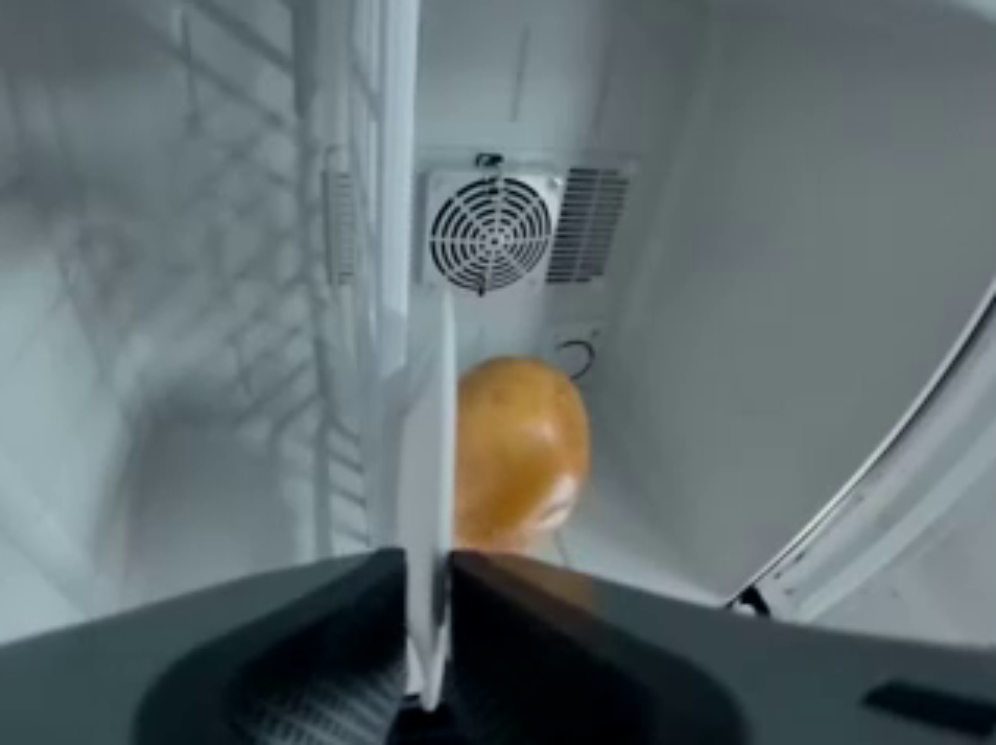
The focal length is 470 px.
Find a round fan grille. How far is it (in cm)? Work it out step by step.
Location: (493, 230)
Edges: (434, 262), (546, 206)
Apparent span = √((546 − 434)² + (262 − 206)²) = 125 px
Physical span ≈ 8.2 cm
Distance from the camera = focal length × physical span / apparent span = 470 × 8.2 / 125 = 30.8 cm
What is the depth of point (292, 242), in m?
0.283
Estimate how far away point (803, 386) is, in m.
0.223
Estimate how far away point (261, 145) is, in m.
0.245
